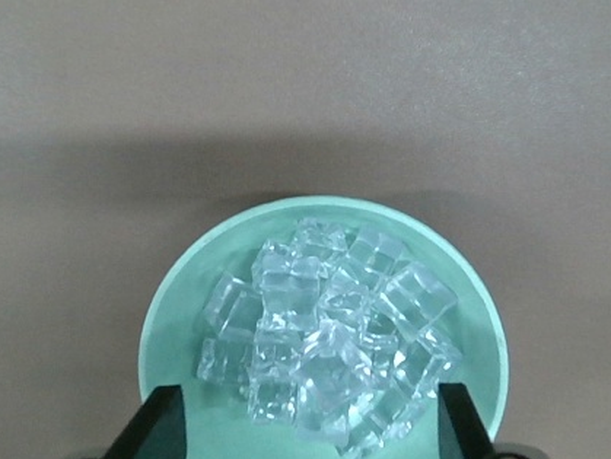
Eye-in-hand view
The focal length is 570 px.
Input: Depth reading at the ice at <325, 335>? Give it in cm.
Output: About 24.2 cm from the camera.
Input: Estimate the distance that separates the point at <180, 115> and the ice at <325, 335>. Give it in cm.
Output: Best guess: 11.5 cm.
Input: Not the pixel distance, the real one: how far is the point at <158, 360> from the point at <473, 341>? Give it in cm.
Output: 12.3 cm
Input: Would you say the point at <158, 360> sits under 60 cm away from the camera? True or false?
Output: True.
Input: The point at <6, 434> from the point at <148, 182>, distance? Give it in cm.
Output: Looks like 14.6 cm.
